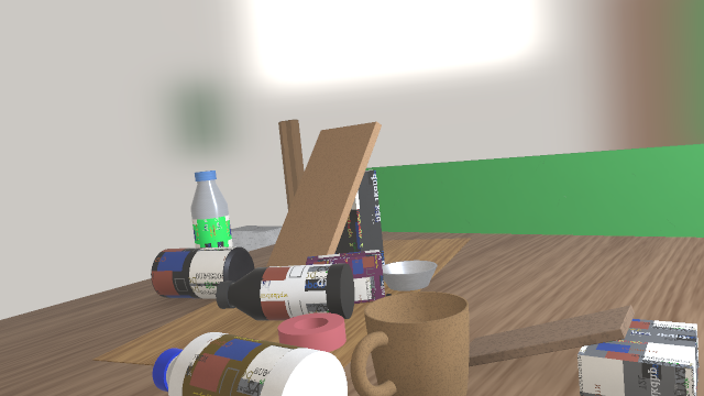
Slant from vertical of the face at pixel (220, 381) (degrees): 34 degrees
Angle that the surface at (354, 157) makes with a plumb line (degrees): 33 degrees
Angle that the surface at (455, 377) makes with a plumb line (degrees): 7 degrees
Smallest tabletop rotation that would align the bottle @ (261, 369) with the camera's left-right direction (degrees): 36 degrees
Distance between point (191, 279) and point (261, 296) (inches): 6.3 in
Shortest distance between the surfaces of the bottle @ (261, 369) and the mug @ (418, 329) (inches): 0.2 in
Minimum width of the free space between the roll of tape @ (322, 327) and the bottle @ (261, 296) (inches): 0.5 in
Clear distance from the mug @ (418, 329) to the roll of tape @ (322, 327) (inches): 3.2 in
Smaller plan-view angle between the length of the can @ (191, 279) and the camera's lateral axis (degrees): 23 degrees
